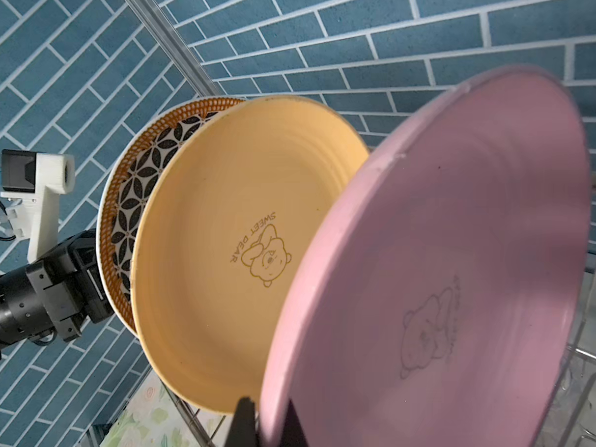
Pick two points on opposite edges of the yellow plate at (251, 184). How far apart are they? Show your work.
Actual span ≈ 17.6 cm
Edges: (166, 382), (294, 97)
Span in pixels = √((294 - 166)² + (382 - 97)²) = 312 px
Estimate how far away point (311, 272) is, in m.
0.075
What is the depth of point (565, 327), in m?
0.177
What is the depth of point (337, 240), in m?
0.074
